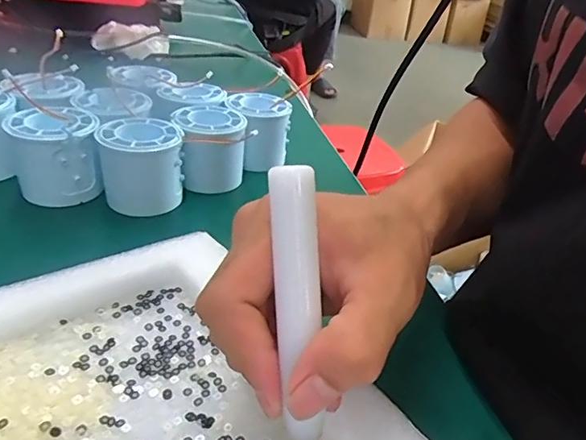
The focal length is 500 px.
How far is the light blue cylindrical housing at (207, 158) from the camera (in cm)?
39.6
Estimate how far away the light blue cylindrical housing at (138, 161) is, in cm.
35.4
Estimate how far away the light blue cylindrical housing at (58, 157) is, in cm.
35.0
